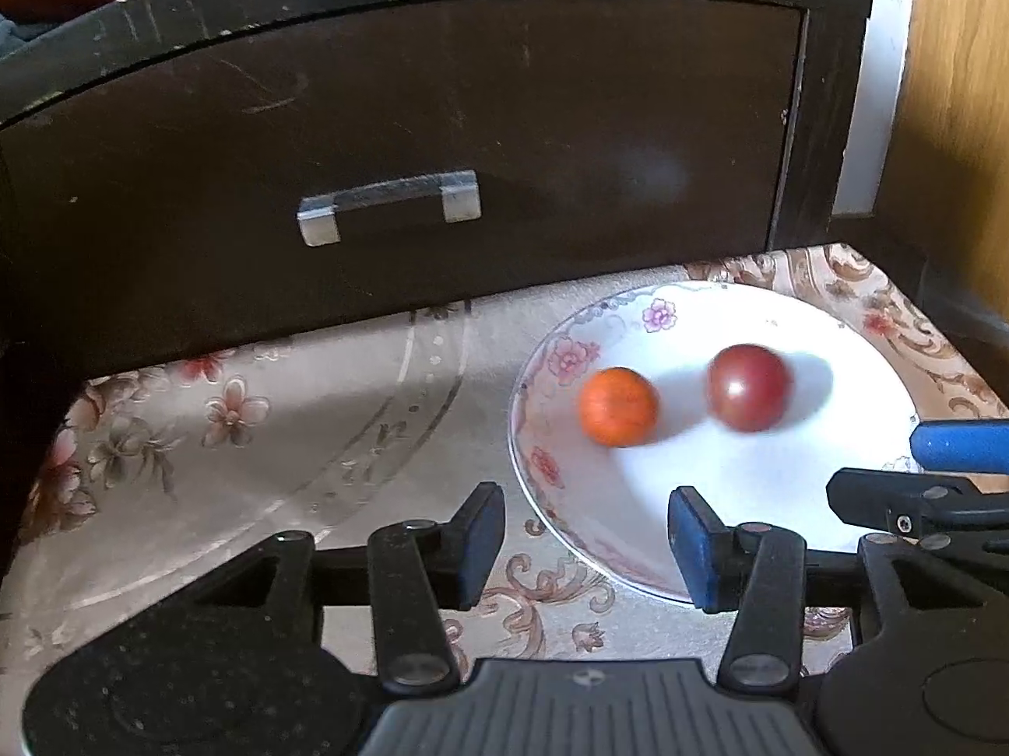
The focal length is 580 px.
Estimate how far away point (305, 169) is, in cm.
25.1
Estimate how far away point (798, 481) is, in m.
0.247
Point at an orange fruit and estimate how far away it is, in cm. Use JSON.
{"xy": [619, 404], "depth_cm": 25.3}
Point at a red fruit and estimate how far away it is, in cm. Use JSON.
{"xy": [748, 379], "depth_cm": 25.7}
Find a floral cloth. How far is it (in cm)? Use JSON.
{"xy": [346, 432], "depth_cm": 27.3}
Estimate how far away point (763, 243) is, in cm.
35.8
